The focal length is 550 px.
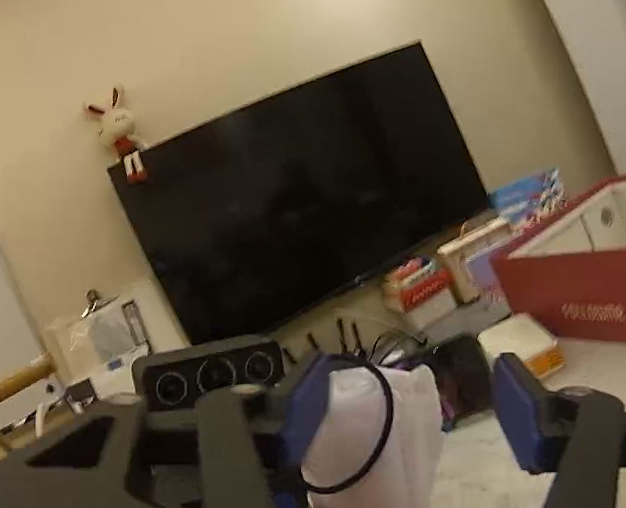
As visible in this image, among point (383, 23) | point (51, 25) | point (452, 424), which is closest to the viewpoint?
point (452, 424)

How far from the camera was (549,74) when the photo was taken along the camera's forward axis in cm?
217.7

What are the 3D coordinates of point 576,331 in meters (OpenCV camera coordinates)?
(0.272, 0.083, 0.528)

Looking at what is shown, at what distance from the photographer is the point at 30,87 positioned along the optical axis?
5.569 ft

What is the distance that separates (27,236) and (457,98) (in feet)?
5.455

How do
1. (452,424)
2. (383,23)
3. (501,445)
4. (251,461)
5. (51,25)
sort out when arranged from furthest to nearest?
(383,23) → (51,25) → (452,424) → (501,445) → (251,461)

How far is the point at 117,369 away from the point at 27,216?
58.8 cm

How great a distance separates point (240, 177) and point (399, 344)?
741 millimetres

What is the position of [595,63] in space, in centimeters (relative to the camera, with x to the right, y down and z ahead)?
(111.8, -78.2, 193.3)

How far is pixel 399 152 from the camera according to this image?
1.932 m

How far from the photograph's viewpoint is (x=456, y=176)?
1.997 m

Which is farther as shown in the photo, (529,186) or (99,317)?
(529,186)

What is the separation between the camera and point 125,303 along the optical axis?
173.3cm

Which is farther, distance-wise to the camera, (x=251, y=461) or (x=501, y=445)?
(x=501, y=445)

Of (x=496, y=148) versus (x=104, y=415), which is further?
(x=496, y=148)

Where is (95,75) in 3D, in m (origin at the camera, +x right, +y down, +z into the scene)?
(-0.771, -0.600, 1.747)

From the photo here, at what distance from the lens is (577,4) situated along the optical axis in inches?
73.93

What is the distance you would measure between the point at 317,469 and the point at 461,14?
2.256 metres

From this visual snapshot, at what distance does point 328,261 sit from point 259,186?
34.2 cm

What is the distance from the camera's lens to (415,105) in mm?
1950

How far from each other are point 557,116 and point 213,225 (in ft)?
4.969

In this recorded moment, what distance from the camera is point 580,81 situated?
7.284ft

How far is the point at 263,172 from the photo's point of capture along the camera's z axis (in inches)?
70.95
